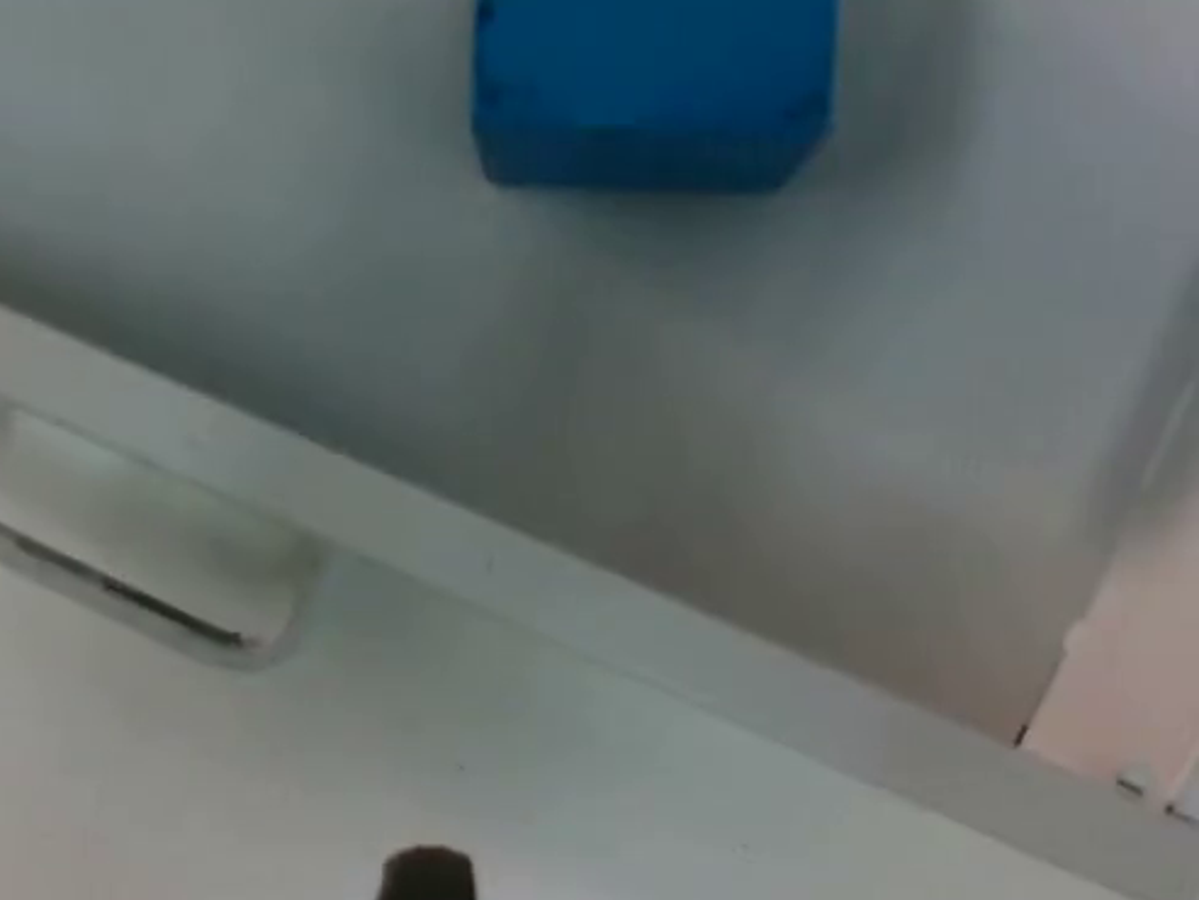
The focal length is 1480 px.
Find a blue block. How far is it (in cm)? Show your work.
Position in the image: (645, 57)
Opposite edges: (475, 60), (832, 60)
Size in pixels = 832 - 475 = 357 px
True size ~ 5.0 cm
Distance from the camera = focal length * true size / size in pixels = 1480 * 5.0 / 357 = 20.7 cm
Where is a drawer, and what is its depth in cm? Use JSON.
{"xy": [823, 453], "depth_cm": 26.1}
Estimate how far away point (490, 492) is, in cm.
26.3
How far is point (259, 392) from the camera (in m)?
0.265
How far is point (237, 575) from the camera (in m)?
0.265
